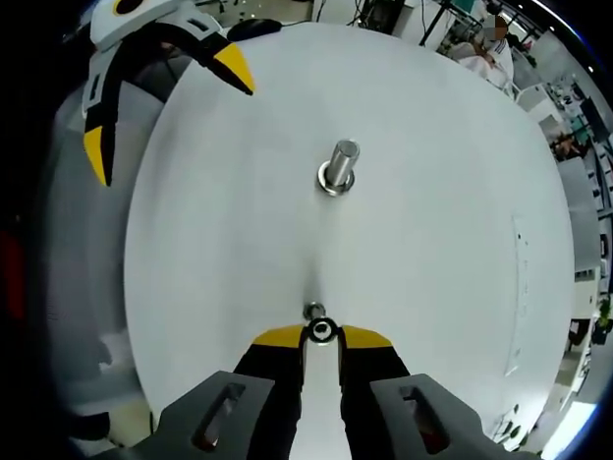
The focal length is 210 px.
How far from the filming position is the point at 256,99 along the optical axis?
226mm

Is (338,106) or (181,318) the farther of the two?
(338,106)

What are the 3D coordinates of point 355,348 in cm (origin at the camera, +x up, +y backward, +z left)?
(-5.1, -7.8, -2.1)

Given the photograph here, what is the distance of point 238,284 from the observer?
0.599 ft

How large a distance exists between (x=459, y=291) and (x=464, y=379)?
0.466 ft

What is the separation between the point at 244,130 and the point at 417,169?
0.690 feet

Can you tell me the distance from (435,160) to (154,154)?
0.365 m

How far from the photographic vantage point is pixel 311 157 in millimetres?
211

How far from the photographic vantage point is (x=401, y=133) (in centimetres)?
22.7

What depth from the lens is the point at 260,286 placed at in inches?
7.22

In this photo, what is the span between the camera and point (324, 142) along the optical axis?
216 millimetres

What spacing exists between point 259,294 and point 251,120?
0.636 ft

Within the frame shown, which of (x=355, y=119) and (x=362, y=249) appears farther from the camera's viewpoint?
(x=355, y=119)

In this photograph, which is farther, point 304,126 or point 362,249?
point 304,126

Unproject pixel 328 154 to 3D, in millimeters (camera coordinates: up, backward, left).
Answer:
(81, -213, -23)

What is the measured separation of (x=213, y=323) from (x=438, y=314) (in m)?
0.239

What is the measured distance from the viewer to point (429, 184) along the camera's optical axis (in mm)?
215

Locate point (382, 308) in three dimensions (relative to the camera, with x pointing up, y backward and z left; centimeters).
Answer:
(-7.7, -18.5, -7.4)

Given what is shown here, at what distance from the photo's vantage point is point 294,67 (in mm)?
243

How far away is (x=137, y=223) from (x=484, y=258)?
0.443 meters

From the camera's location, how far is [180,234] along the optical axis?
0.617ft
